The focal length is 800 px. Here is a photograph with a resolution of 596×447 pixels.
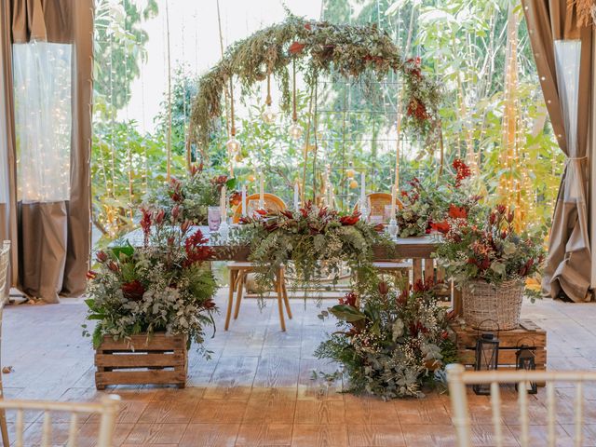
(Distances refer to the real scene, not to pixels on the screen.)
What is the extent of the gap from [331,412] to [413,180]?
1.60 metres

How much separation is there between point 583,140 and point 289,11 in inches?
94.8

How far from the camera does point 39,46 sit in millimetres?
5898

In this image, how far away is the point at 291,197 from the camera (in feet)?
21.5

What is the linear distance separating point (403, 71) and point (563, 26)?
1.74m

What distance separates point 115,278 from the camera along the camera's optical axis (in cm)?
405

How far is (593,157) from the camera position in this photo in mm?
5832

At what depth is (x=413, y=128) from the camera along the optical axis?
497 centimetres

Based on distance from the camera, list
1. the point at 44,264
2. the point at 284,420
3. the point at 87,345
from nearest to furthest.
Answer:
1. the point at 284,420
2. the point at 87,345
3. the point at 44,264

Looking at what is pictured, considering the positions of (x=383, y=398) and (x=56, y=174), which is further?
(x=56, y=174)

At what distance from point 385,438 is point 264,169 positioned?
3.50 meters

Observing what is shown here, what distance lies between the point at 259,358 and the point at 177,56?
2.96 m

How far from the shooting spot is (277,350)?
4.73 m

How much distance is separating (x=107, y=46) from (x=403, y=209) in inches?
127

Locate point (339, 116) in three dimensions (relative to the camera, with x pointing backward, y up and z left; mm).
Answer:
(-6492, 868, -337)

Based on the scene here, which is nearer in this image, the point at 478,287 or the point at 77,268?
the point at 478,287

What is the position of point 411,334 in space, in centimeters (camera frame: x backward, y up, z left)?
(-395, -55, -56)

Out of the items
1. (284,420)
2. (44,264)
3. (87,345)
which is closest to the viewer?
(284,420)

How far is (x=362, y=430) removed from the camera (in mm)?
3488

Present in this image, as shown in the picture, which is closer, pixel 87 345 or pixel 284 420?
pixel 284 420

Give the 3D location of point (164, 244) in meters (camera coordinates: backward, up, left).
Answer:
(-4.05, -0.11, 0.68)

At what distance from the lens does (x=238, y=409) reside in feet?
12.4

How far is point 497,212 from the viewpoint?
394 cm
